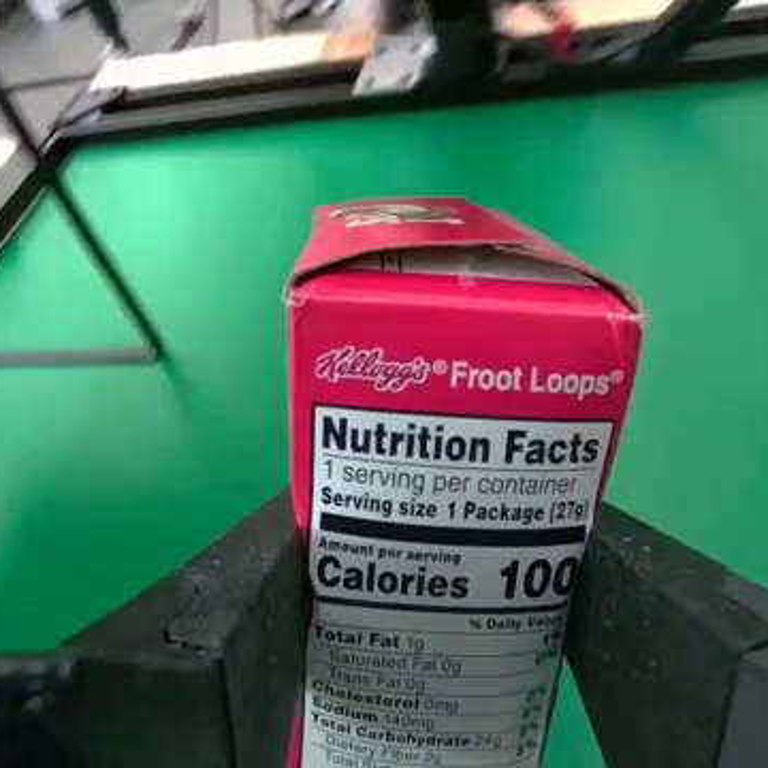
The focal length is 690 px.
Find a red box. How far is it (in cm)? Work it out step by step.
Location: (464, 338)
Endpoints: (293, 483), (602, 483)
Apparent size = 602 - 293 = 309 px
Actual size ≈ 3.8 cm
Distance from the camera = focal length * actual size / apparent size = 690 * 3.8 / 309 = 8.5 cm
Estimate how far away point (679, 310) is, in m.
0.359
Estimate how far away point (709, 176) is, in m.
0.422
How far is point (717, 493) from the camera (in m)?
0.291
